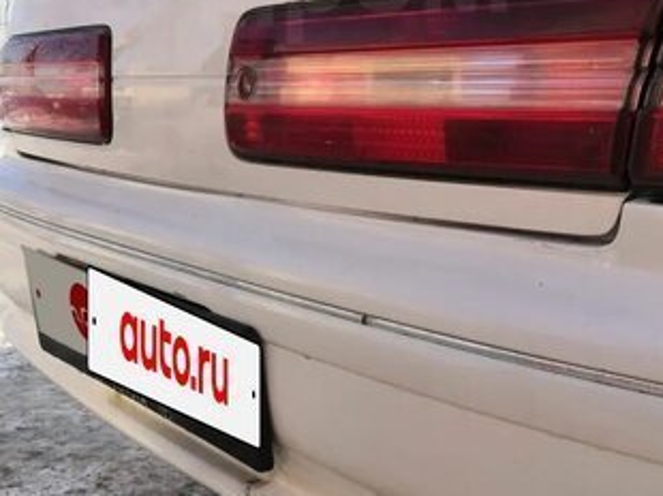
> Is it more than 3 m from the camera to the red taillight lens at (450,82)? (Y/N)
N.
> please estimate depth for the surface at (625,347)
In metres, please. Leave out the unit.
1.25
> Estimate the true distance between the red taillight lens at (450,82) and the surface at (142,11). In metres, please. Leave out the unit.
0.49
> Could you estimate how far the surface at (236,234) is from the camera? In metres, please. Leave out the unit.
1.58
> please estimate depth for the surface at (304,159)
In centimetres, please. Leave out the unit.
153
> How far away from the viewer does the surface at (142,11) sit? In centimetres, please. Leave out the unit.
175
